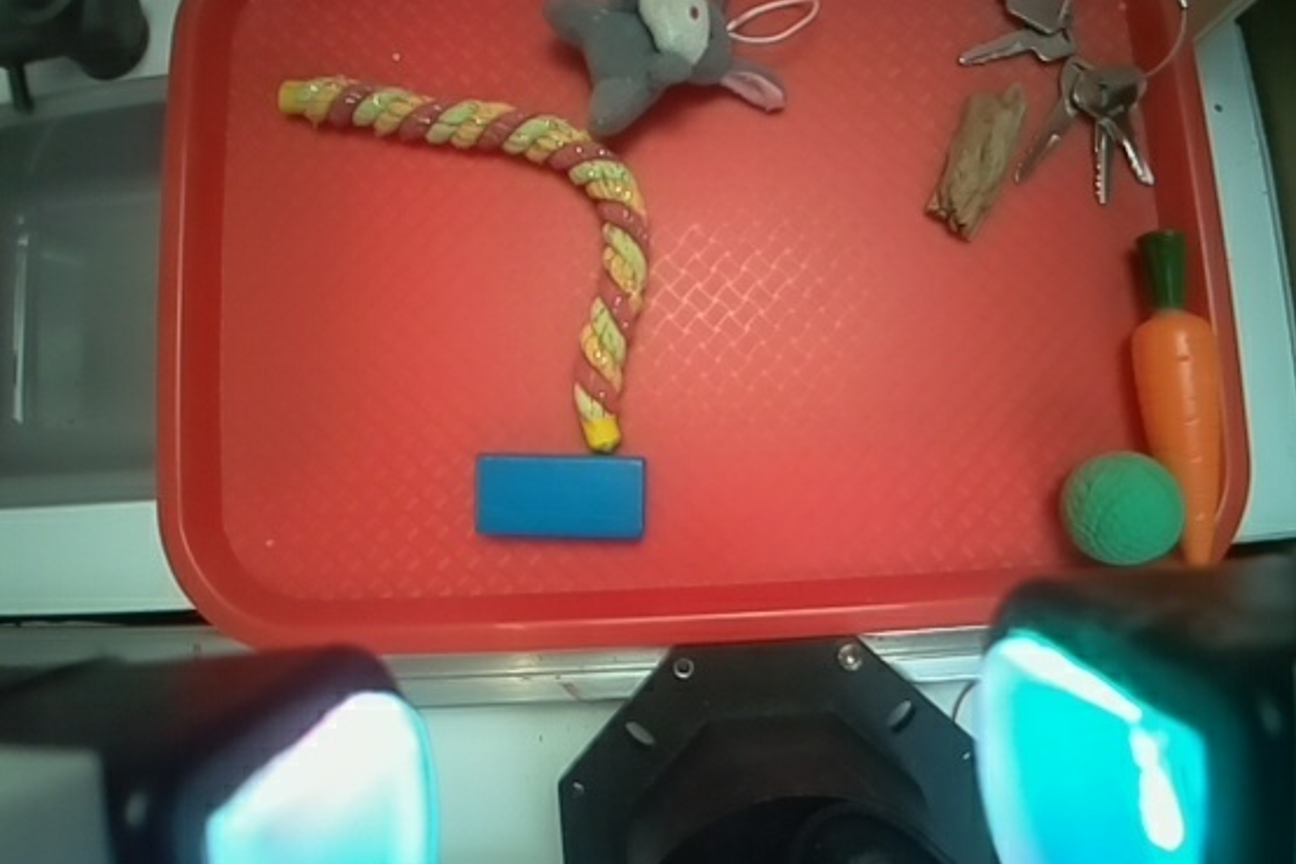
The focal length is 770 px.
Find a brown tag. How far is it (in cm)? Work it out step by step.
Position in the image: (979, 162)
Endpoints: (951, 147), (1008, 168)
Size in the image = sqrt((1008 - 951)^2 + (168 - 147)^2) = 61 px
Actual size: about 2.3 cm
Distance from the camera = focal length * actual size / size in the image = 770 * 2.3 / 61 = 29.0 cm
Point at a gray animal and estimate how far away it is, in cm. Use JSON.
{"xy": [650, 47], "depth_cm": 28.6}
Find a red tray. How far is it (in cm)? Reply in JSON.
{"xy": [213, 318], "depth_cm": 29.7}
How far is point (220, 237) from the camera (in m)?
0.301
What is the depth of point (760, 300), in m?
0.296
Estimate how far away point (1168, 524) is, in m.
0.268
